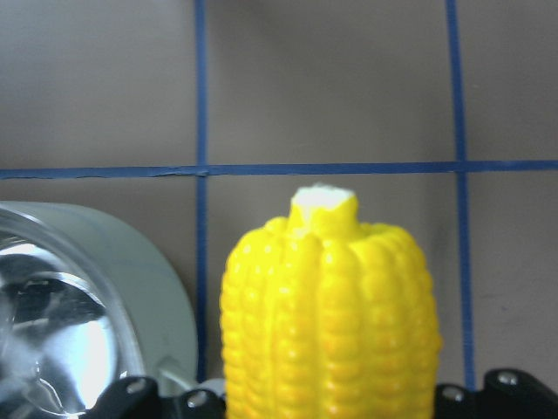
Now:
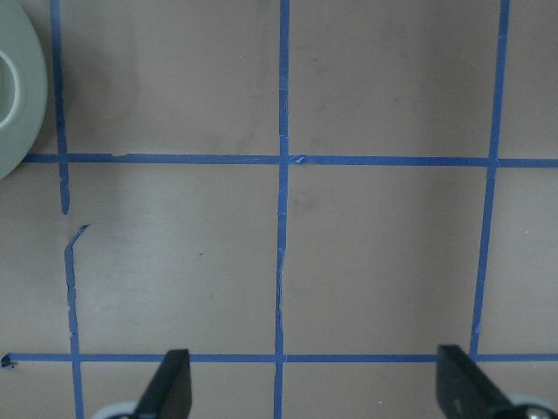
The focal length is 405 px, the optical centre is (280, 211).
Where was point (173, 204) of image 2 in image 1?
out of view
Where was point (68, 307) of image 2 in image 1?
out of view
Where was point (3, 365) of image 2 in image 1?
out of view
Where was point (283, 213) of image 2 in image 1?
out of view
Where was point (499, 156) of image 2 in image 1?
out of view
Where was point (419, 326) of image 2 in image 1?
out of view
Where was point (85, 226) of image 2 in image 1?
out of view
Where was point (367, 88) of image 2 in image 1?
out of view
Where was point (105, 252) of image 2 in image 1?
out of view
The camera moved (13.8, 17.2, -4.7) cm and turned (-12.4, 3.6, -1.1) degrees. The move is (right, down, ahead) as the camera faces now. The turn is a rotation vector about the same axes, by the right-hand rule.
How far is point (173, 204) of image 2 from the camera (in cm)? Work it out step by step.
In image 1: out of view, so can't triangulate
Depth: about 45.9 cm
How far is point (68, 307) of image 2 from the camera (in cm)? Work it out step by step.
In image 1: out of view, so can't triangulate
Depth: about 47.7 cm
